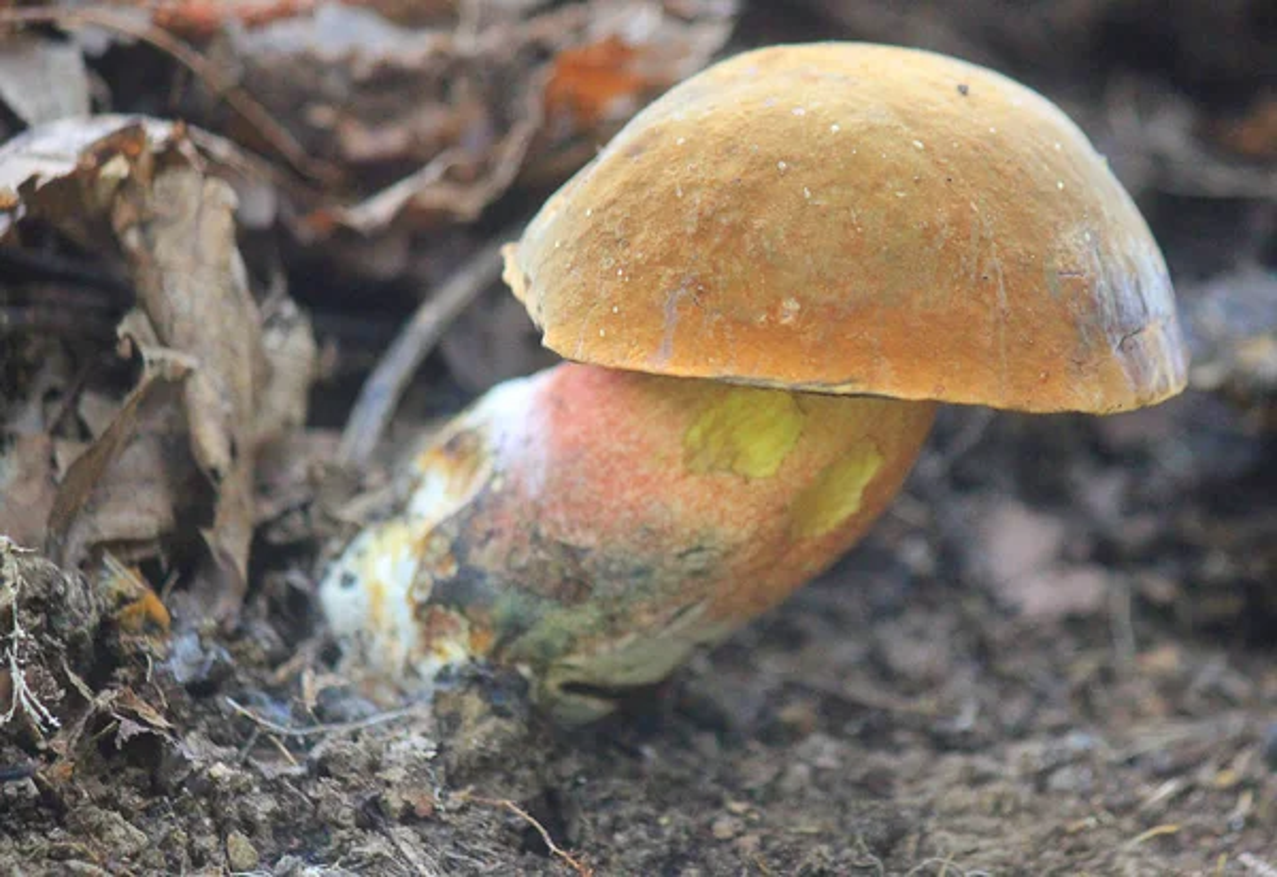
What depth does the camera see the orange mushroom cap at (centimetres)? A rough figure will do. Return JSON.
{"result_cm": 20}
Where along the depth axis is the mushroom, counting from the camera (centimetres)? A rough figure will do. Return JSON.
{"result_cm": 20}
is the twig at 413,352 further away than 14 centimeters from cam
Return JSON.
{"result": true}
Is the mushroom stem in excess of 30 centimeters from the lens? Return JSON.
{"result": false}
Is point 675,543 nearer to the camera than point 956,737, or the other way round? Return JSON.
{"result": "point 675,543"}
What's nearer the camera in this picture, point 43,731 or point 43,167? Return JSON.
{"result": "point 43,731"}
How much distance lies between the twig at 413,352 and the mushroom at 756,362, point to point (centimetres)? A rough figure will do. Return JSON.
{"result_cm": 10}
